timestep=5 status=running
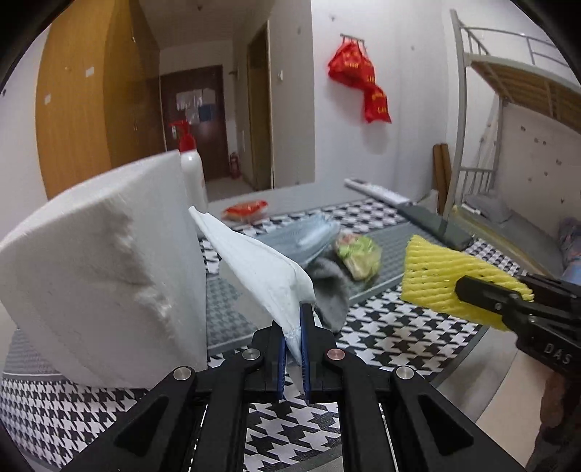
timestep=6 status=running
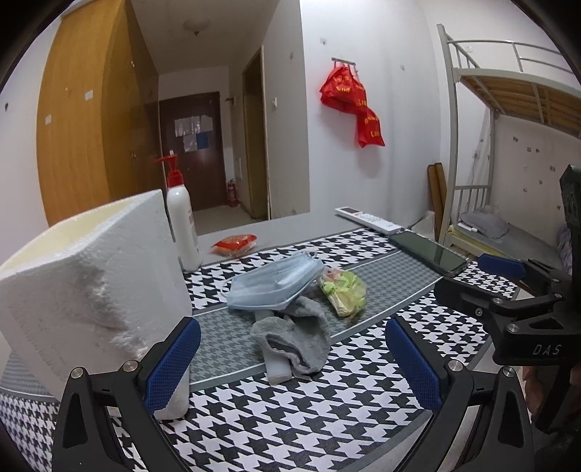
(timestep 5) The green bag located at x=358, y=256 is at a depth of twenty-six centimetres.
